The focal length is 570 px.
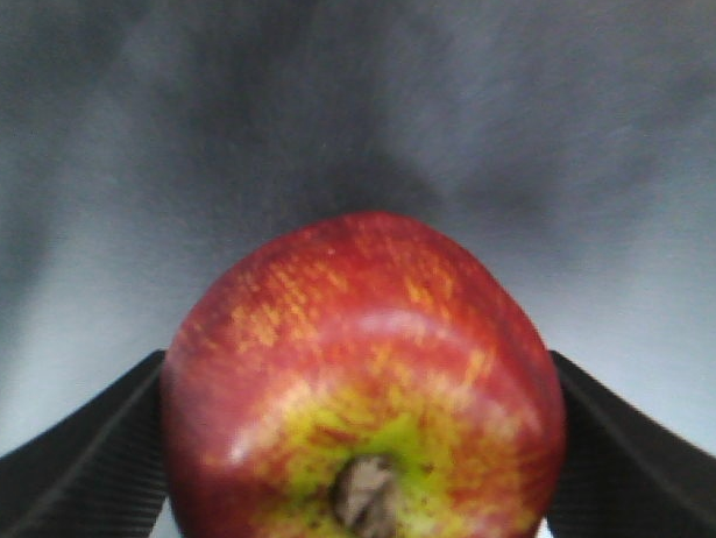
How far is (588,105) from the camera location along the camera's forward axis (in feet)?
0.541

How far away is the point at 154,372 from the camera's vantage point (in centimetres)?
10.6

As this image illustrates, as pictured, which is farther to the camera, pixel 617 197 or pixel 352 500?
pixel 617 197

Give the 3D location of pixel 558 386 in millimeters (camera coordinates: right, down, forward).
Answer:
(34, 20, 101)

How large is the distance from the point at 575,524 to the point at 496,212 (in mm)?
87

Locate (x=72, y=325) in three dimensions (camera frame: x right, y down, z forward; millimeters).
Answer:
(-78, 15, 160)

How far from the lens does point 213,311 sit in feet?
0.315

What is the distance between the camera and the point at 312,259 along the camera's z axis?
95 millimetres

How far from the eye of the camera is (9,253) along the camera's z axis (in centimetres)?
15.7

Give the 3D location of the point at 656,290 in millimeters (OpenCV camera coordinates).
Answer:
(87, 6, 172)

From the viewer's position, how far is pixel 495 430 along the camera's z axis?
8.8 cm

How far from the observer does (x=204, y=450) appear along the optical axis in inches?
3.45

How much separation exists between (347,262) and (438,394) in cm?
2.5

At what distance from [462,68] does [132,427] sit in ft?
0.408

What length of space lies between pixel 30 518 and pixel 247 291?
0.042 m

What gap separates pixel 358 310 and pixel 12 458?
0.177 feet

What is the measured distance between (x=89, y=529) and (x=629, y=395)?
5.84 inches

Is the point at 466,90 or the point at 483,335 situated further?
the point at 466,90

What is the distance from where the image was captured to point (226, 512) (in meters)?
0.087

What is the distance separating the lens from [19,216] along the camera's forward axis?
0.156 m

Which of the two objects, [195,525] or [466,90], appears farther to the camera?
[466,90]
